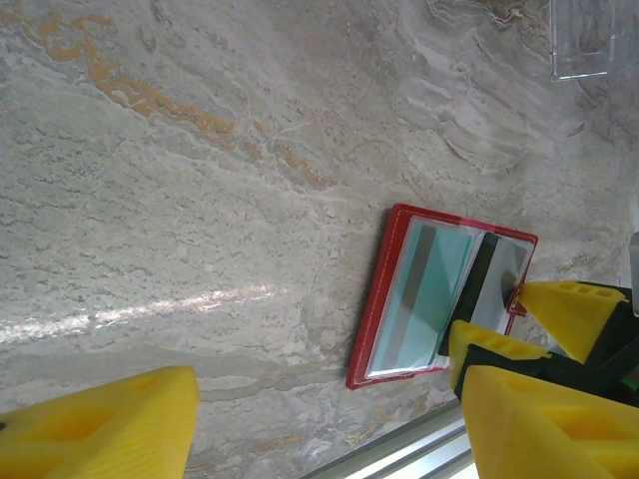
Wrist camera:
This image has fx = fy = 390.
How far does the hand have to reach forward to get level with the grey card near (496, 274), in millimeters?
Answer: 158 millimeters.
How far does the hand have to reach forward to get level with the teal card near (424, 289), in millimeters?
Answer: 123 millimeters.
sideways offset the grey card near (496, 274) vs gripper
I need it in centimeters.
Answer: Right: 11.2 centimeters.
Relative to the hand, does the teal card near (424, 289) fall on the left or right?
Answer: Right.
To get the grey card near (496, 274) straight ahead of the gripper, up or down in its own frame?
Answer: Down.
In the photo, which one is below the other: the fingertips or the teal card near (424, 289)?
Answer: The fingertips.
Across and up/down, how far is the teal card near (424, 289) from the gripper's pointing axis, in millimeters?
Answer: Right: 55 millimeters, down: 51 millimeters.
